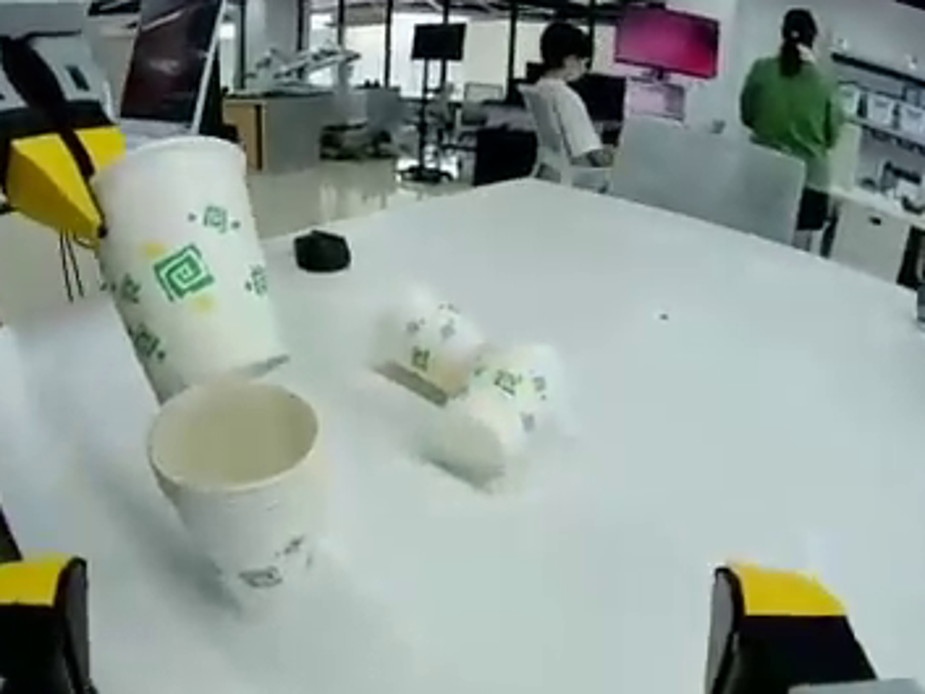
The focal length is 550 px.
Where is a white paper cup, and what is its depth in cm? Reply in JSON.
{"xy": [431, 339], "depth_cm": 39.7}
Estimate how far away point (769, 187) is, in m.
0.916
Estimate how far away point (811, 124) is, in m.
1.680
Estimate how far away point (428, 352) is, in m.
0.396
